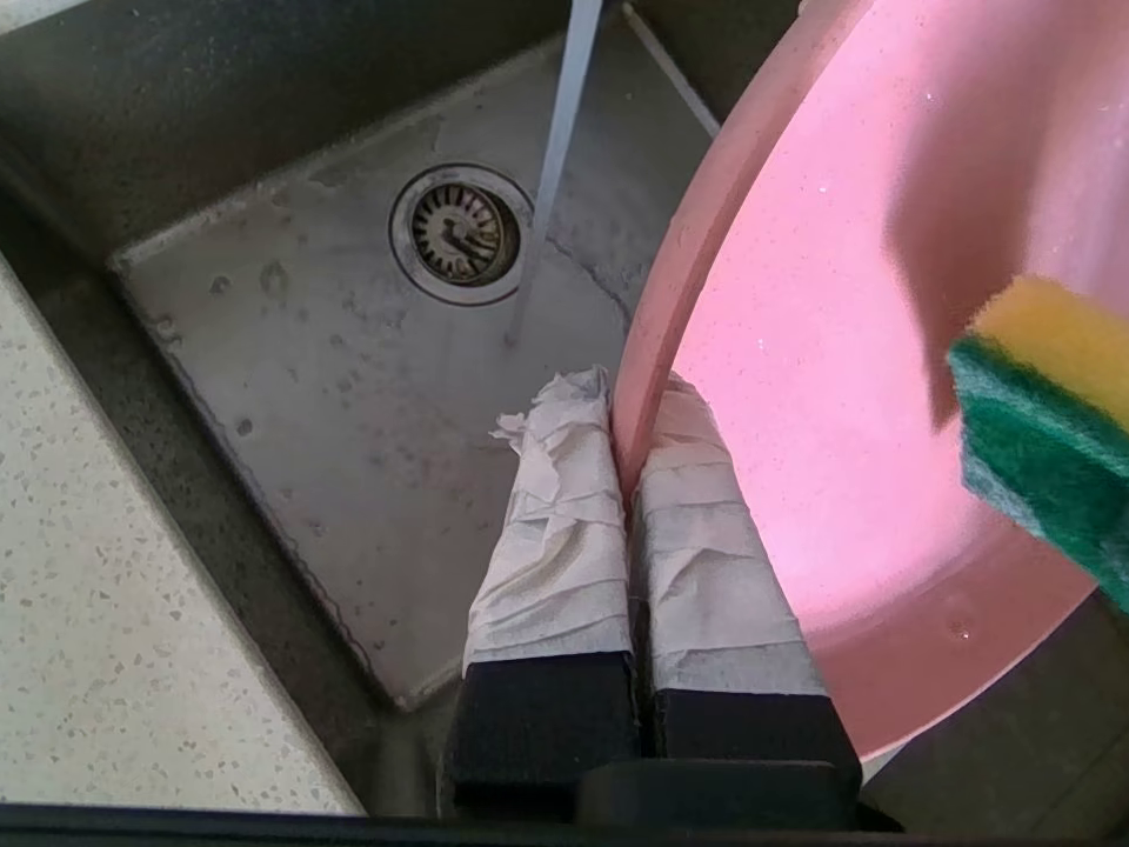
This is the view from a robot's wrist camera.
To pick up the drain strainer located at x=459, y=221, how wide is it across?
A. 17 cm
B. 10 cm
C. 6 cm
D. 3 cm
B.
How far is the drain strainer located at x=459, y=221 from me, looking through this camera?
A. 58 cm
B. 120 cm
A.
